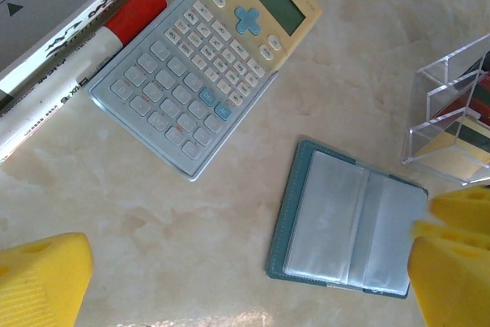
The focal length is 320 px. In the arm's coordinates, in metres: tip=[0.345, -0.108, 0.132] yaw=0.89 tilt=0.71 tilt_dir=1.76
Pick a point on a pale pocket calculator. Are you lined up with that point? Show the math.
Pale pocket calculator: at (204, 67)
Spot straight below the gripper: (156, 200)
Error right in the picture ≈ 0.024 m
Error up in the picture ≈ 0.082 m
Picture right, in the arm's axes = (cos(yaw), sin(yaw)) = (cos(0.89), sin(0.89)) = (0.629, 0.777)
Picture up, in the arm's axes = (-sin(yaw), cos(yaw)) = (-0.777, 0.629)
Move = error right × picture right + error up × picture up = 0.024 × (0.629, 0.777) + 0.082 × (-0.777, 0.629) = (-0.049, 0.070) m
Target = tip + move = (0.345, -0.108) + (-0.049, 0.070) = (0.296, -0.038) m
Length of the move = √((-0.049)² + 0.070²) = 0.085 m
Lined up (within 0.02 m)? 0.085 ≥ 0.02, so no
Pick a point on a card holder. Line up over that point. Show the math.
Card holder: at (346, 221)
Spot straight below the gripper: (156, 200)
Error right in the picture ≈ 0.148 m
Error up in the picture ≈ -0.024 m
Picture right, in the arm's axes = (cos(yaw), sin(yaw)) = (cos(0.89), sin(0.89)) = (0.629, 0.777)
Picture up, in the arm's axes = (-sin(yaw), cos(yaw)) = (-0.777, 0.629)
Move = error right × picture right + error up × picture up = 0.148 × (0.629, 0.777) + (-0.024) × (-0.777, 0.629) = (0.112, 0.100) m
Target = tip + move = (0.345, -0.108) + (0.112, 0.100) = (0.457, -0.008) m
Length of the move = √(0.112² + 0.100²) = 0.150 m
Lined up before moving (within 0.02 m)? 0.150 ≥ 0.02, so no
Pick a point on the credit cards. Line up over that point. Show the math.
Credit cards: at (471, 104)
Spot straight below the gripper: (156, 200)
Error right in the picture ≈ 0.257 m
Error up in the picture ≈ 0.075 m
Picture right, in the arm's axes = (cos(yaw), sin(yaw)) = (cos(0.89), sin(0.89)) = (0.629, 0.777)
Picture up, in the arm's axes = (-sin(yaw), cos(yaw)) = (-0.777, 0.629)
Move = error right × picture right + error up × picture up = 0.257 × (0.629, 0.777) + 0.075 × (-0.777, 0.629) = (0.103, 0.247) m
Target = tip + move = (0.345, -0.108) + (0.103, 0.247) = (0.448, 0.139) m
Length of the move = √(0.103² + 0.247²) = 0.268 m
Lined up before moving (within 0.02 m)? 0.268 ≥ 0.02, so no
